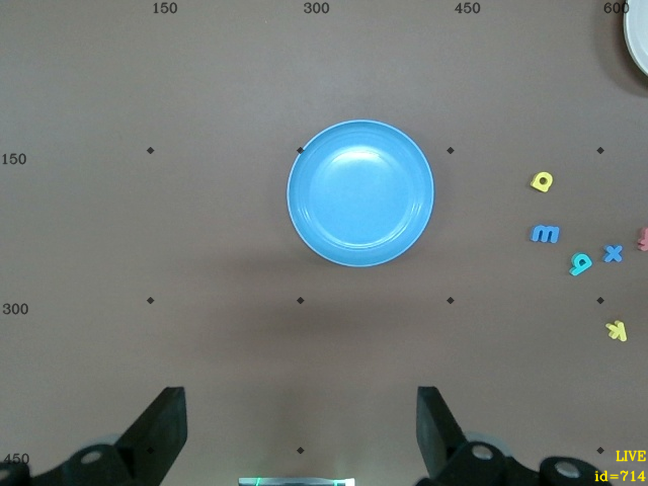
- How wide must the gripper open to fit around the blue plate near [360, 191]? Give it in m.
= 0.200
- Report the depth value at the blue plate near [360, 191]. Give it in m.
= 0.541
